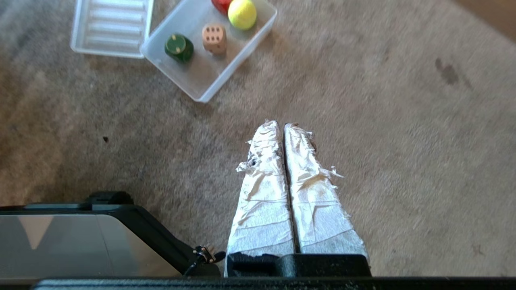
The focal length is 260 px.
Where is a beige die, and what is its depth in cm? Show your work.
Position in the image: (214, 38)
Opposite edges: (203, 40), (226, 38)
Size in the image = sqrt((226 - 203)^2 + (40 - 38)^2) = 23 px
Real size ≈ 5.4 cm
Distance = focal length * real size / size in the image = 260 * 5.4 / 23 = 61.0 cm
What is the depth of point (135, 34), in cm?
64.5
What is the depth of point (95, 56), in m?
0.649
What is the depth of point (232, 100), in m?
0.640
